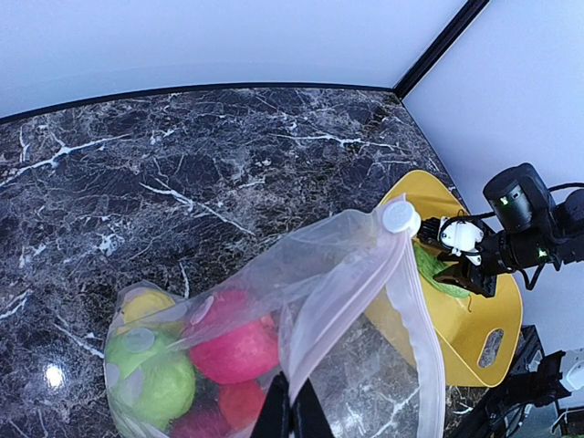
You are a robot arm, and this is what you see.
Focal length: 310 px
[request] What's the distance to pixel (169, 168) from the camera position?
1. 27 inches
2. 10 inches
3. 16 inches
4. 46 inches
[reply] 3.
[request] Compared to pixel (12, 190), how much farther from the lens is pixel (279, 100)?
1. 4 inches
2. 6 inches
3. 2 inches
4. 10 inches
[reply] 4.
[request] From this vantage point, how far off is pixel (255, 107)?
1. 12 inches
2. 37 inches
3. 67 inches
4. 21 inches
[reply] 4.
